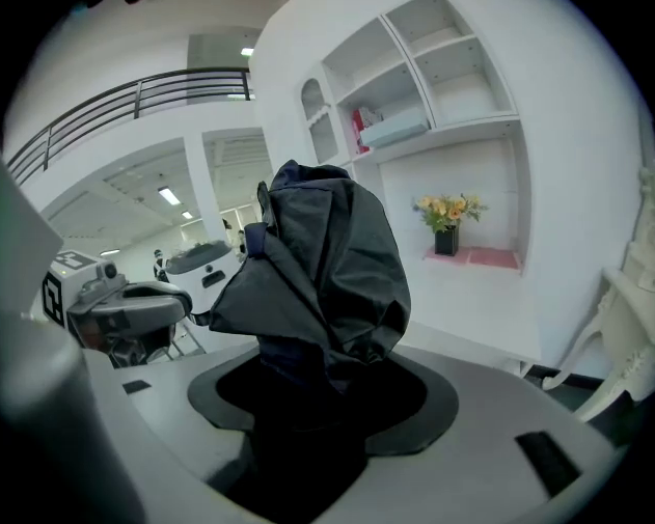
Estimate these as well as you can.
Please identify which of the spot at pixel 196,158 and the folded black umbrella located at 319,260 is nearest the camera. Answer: The folded black umbrella located at 319,260.
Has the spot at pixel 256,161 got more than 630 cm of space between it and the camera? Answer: No.
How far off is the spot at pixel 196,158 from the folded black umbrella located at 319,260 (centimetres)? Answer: About 211.7 cm.
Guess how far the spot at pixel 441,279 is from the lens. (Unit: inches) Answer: About 18.7 in.
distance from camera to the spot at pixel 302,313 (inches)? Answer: About 2.8 in.
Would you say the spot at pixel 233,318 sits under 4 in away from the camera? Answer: Yes.
